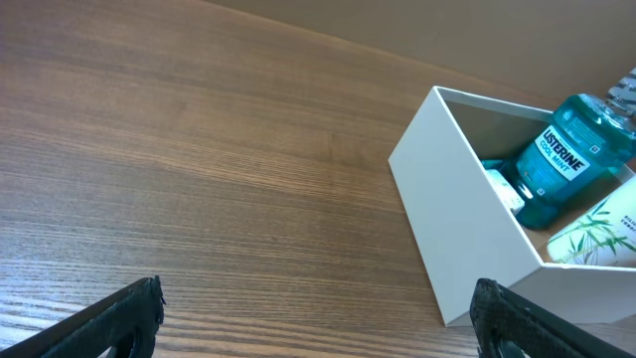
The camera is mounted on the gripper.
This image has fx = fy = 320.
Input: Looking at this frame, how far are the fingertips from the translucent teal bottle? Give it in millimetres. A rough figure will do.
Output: The fingertips are 324 millimetres from the translucent teal bottle.
